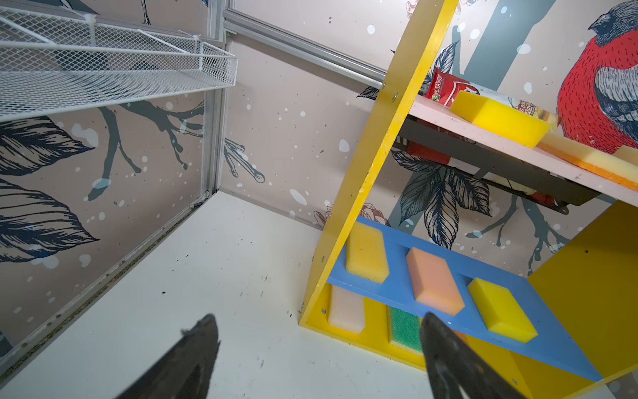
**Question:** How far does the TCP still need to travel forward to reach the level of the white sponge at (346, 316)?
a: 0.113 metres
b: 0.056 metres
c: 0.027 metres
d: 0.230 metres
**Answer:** d

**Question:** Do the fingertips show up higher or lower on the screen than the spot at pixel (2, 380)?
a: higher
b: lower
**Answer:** a

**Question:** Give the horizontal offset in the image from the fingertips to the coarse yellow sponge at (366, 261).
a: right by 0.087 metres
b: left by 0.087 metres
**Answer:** a

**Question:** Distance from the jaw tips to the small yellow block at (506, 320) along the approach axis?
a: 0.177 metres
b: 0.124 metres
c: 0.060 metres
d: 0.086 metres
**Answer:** a

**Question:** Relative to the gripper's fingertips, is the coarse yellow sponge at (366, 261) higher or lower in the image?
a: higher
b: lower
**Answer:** a

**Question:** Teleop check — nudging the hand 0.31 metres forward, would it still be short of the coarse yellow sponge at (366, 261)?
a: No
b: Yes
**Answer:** a

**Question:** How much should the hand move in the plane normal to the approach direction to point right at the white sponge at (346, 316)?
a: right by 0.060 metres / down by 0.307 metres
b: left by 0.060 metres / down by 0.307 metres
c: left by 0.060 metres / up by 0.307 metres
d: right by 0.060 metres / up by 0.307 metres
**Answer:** a

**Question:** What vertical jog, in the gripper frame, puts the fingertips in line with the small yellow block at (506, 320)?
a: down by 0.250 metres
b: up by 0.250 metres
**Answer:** a

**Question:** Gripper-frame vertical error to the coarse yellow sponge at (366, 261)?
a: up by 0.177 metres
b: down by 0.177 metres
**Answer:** b

